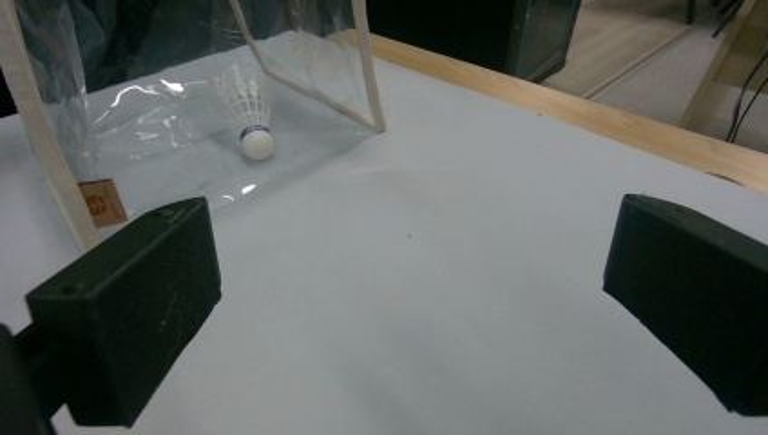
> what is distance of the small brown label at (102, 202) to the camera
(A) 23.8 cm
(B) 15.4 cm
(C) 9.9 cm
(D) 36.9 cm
A
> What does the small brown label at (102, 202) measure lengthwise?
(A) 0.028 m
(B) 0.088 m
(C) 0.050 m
A
